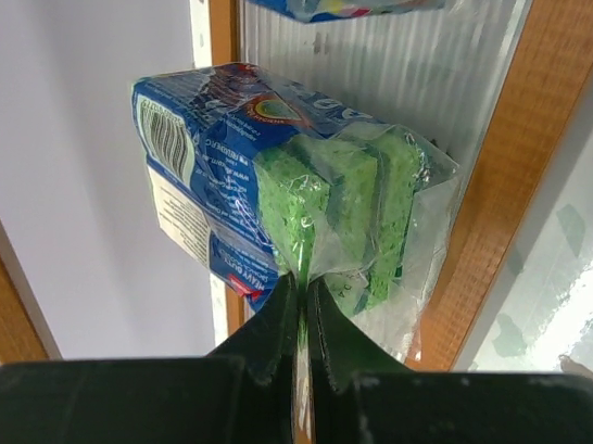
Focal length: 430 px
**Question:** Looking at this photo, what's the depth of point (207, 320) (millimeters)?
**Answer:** approximately 528 millimeters

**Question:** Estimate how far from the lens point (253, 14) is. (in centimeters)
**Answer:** approximately 23.9 centimeters

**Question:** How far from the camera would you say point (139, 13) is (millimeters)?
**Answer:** approximately 315 millimeters

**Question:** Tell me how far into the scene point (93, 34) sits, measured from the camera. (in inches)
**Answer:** approximately 12.1 inches

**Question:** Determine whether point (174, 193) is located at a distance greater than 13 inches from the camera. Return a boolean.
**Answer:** false

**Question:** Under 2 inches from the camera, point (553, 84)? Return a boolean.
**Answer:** false

